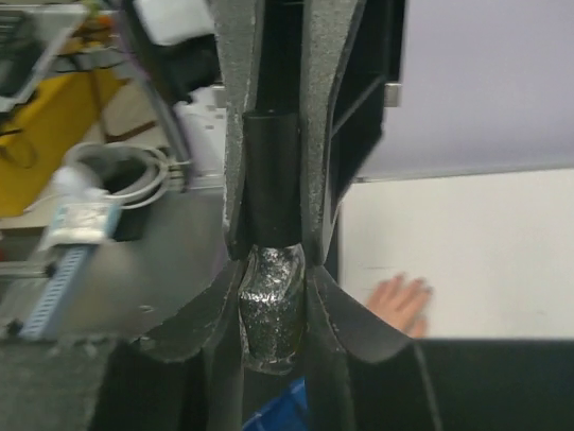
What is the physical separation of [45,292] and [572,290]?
85.7 cm

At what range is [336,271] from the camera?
672 millimetres

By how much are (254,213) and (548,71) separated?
0.778 metres

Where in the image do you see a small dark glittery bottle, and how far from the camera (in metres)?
(273, 316), 0.111 metres

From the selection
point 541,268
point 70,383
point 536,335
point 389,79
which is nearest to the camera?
point 70,383

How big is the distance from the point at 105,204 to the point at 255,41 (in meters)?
0.744

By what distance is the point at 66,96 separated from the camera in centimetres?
251.9

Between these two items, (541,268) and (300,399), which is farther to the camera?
(541,268)

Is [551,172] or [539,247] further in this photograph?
[551,172]

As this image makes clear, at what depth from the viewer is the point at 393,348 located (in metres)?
0.071

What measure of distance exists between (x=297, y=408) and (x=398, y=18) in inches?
17.29

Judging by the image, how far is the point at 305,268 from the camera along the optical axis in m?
0.119

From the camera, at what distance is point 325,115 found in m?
0.113

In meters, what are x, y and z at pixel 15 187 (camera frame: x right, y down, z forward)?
(-1.460, -0.152, 2.179)

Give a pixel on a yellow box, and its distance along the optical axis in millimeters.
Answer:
(34, 136), 2301 millimeters

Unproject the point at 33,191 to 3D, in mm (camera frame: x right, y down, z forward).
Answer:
(-1426, -135, 2284)

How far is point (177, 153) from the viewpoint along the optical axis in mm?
881

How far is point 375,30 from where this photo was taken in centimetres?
14.5

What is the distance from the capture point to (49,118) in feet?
7.865
